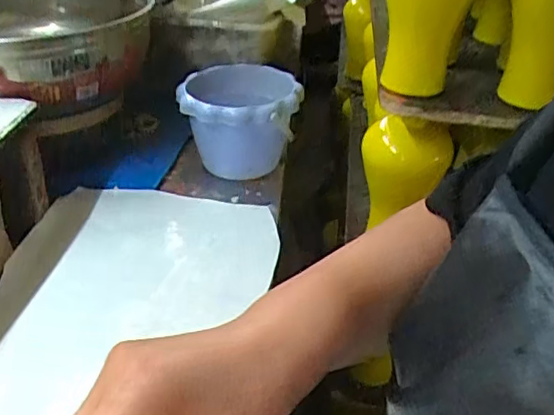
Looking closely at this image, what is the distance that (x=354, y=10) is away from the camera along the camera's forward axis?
1427 millimetres

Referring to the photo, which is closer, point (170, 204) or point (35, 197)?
point (35, 197)

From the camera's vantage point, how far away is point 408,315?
0.320 meters

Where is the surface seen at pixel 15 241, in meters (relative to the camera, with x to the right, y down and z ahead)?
(-0.273, 0.035, 0.595)

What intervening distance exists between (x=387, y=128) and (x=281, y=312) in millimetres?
459

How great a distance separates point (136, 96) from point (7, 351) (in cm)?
45.3

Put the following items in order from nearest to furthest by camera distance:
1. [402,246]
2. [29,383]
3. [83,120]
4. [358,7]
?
[402,246]
[29,383]
[83,120]
[358,7]

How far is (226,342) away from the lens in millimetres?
261

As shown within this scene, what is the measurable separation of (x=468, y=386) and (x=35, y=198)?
20.17 inches

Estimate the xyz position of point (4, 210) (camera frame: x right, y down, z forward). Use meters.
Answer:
(-0.275, 0.003, 0.574)

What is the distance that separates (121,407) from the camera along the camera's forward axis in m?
0.225

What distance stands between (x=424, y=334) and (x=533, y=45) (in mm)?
434

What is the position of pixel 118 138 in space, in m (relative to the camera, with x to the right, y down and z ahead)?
(-0.245, -0.106, 0.888)

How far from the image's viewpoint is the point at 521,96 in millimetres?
648

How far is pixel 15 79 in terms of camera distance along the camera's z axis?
63.6cm

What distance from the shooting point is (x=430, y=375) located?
0.928 ft

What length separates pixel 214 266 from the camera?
66.6 cm

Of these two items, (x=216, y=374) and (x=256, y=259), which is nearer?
(x=216, y=374)

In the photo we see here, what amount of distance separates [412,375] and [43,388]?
0.391 metres

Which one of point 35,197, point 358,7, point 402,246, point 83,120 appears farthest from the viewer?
point 358,7

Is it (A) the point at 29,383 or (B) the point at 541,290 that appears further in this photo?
(A) the point at 29,383

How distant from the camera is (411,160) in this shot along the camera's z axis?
0.712 m

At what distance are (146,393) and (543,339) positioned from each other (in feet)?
0.507
